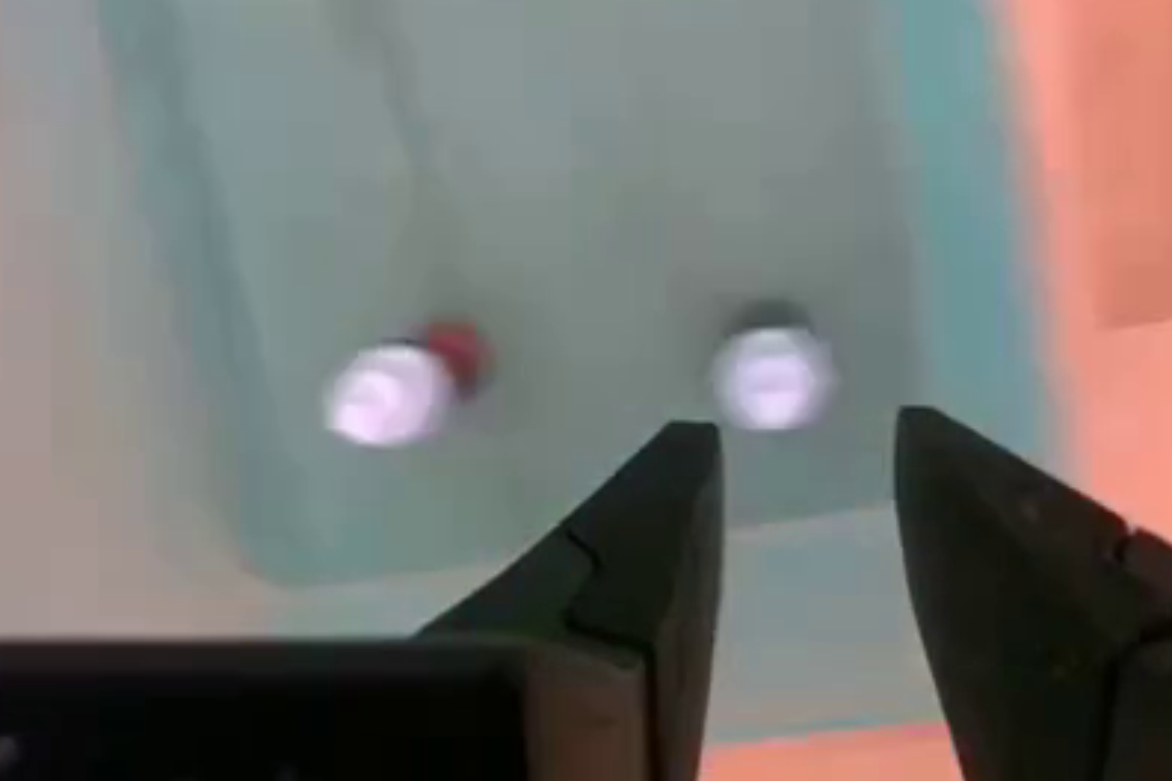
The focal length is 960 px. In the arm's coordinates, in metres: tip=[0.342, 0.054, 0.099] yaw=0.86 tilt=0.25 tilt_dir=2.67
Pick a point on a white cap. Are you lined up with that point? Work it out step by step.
White cap: at (395, 389)
Going straight down, the gripper lands at: (799, 333)
Offset right in the picture ≈ -0.076 m
Offset up in the picture ≈ -0.010 m
Picture right, in the arm's axes = (cos(yaw), sin(yaw)) = (cos(0.86), sin(0.86)) = (0.652, 0.758)
Picture up, in the arm's axes = (-sin(yaw), cos(yaw)) = (-0.758, 0.652)
Move = offset right · picture right + offset up · picture up = -0.076 · (0.652, 0.758) + (-0.010) · (-0.758, 0.652) = (-0.042, -0.064) m
Target = tip + move = (0.342, 0.054) + (-0.042, -0.064) = (0.300, -0.010) m
Distance to move = √((-0.042)² + (-0.064)²) = 0.077 m
Lined up (within 0.02 m)? 0.077 ≥ 0.02, so no
